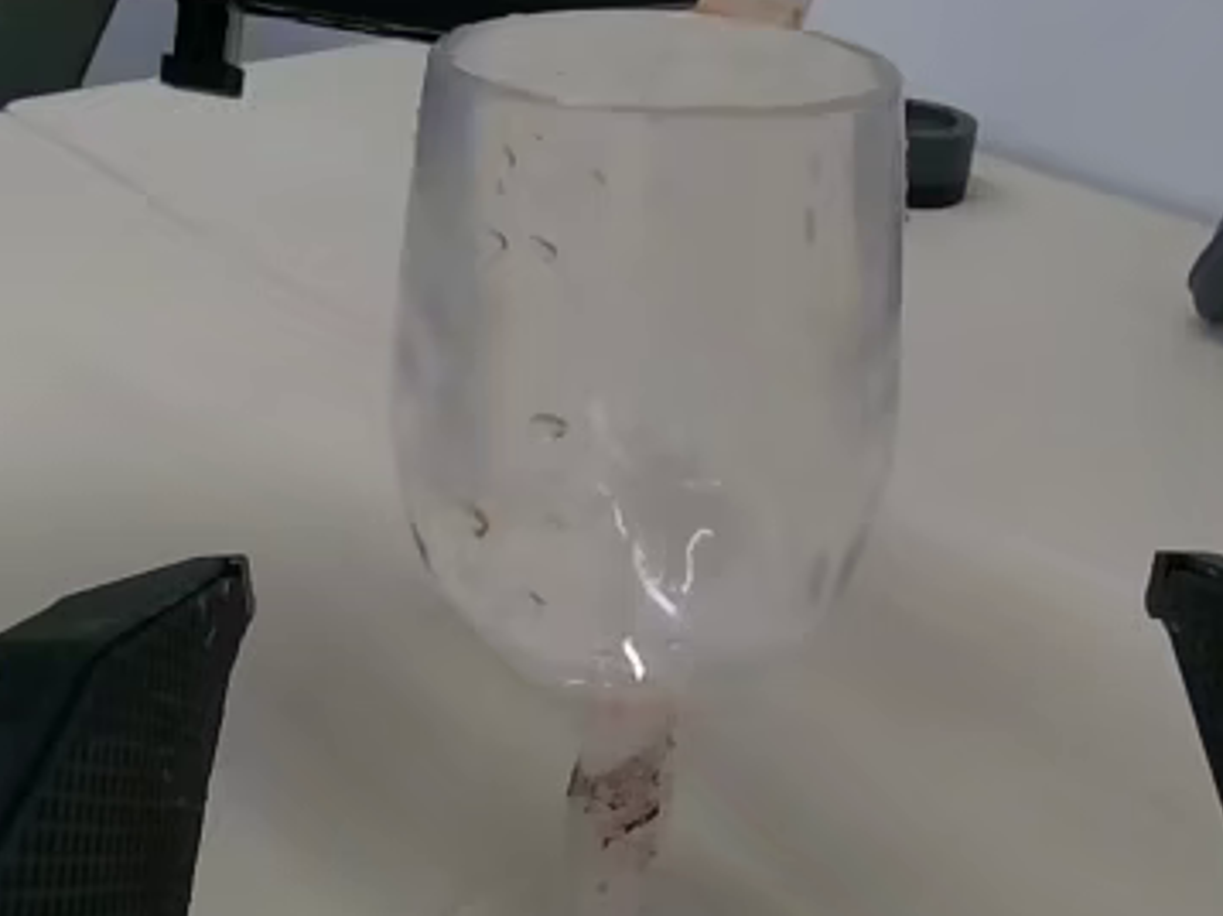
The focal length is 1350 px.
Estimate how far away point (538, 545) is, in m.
0.174
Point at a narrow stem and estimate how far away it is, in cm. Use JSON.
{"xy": [626, 767], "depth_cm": 21.6}
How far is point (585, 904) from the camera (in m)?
0.235
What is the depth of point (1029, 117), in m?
0.683
